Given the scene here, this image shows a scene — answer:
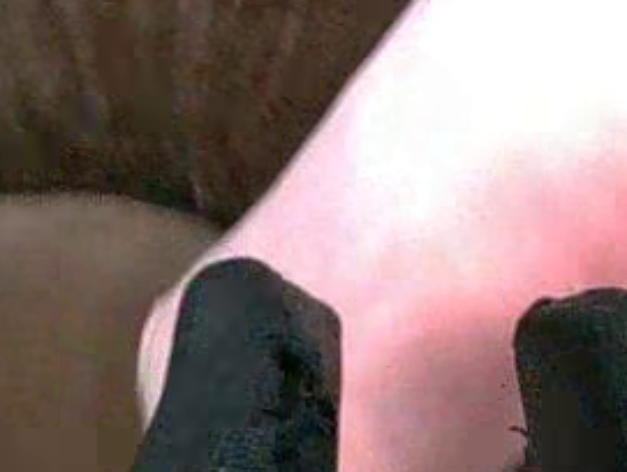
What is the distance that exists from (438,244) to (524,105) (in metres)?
0.063

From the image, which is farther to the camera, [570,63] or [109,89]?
[109,89]

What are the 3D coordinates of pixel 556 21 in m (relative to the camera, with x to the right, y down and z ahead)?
(0.097, -0.085, 0.367)

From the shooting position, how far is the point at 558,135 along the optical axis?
0.341 meters

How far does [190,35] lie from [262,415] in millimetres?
671

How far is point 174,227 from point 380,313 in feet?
1.342

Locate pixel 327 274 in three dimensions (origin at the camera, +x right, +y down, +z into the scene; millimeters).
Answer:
(6, 17, 413)

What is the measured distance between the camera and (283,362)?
0.077m

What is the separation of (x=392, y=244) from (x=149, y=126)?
41.3 centimetres

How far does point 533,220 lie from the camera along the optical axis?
1.126ft

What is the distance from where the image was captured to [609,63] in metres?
0.339

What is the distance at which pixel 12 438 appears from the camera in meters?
0.553

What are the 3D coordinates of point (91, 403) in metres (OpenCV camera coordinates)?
(-0.136, 0.104, 0.584)

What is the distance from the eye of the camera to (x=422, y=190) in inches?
14.98

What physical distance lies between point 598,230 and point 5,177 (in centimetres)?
56.9

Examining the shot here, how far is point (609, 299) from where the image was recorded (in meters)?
0.090

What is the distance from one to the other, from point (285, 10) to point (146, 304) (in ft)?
0.758

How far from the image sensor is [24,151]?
2.518ft

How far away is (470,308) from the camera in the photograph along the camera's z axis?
0.357m
